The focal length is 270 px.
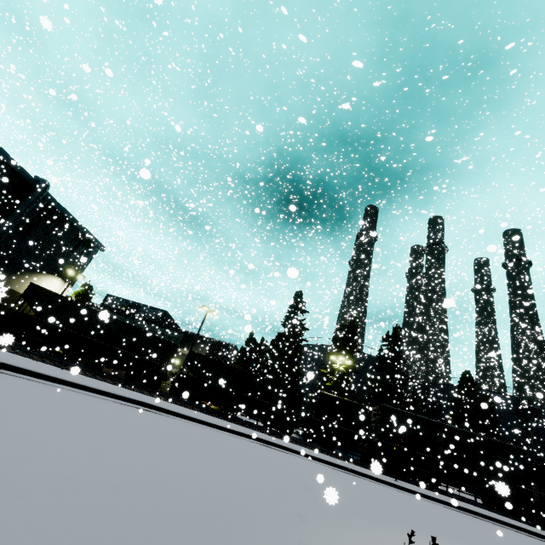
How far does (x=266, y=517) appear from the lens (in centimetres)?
384

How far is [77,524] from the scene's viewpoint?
218cm

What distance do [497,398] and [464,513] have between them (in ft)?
38.6

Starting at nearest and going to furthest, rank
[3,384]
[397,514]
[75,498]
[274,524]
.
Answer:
[75,498] → [274,524] → [3,384] → [397,514]

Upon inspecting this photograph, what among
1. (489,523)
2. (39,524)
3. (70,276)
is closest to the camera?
(39,524)

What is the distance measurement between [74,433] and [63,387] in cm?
617

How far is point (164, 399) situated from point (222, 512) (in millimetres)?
18696

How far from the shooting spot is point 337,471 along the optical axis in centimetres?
1428

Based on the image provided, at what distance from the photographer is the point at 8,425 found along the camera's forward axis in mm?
3916

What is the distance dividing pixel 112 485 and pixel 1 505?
4.20ft

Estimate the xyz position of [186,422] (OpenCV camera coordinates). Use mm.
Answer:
(-3848, 6692, 12133)

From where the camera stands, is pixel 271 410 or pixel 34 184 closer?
pixel 271 410

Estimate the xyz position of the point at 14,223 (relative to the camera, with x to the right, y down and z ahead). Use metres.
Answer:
(-26.73, -5.06, 28.19)

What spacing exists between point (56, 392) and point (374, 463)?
936 cm

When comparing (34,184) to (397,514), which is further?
(34,184)

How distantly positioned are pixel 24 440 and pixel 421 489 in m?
23.1

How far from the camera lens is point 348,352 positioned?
115 ft

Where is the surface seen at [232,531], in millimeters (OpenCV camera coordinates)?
(-446, 2857, 3002)

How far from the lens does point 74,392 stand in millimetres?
9570

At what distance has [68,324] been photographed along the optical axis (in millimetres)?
20922

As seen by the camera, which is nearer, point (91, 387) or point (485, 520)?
point (91, 387)

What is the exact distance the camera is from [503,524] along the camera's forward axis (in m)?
14.5

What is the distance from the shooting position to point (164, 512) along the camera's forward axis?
292 cm
